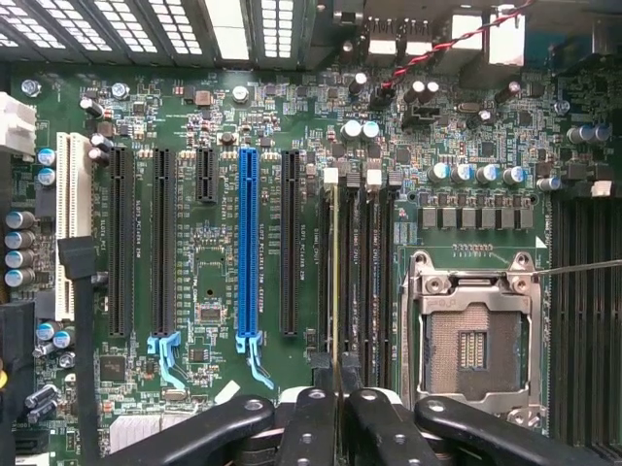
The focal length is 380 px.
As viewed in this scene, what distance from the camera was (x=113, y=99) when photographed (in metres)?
0.19

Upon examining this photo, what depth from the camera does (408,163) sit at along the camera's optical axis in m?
0.20

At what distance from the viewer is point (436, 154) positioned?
0.20 meters

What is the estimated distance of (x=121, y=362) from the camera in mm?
187

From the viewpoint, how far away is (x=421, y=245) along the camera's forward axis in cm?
19.8

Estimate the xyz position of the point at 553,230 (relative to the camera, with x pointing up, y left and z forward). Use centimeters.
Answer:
(0.4, -13.0, 20.3)

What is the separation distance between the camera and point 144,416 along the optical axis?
0.604ft

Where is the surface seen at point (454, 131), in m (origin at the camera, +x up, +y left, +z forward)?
(0.056, -0.076, 0.200)

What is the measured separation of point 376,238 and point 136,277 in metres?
0.12

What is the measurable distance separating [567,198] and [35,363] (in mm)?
278

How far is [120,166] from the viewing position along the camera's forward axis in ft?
0.59

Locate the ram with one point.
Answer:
(335, 282)

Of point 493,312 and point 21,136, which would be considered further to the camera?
point 493,312

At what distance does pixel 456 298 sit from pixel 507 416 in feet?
0.23

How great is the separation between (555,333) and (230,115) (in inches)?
8.07

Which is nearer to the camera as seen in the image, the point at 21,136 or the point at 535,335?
the point at 21,136

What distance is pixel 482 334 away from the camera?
199mm

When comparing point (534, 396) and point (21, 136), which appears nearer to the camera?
point (21, 136)
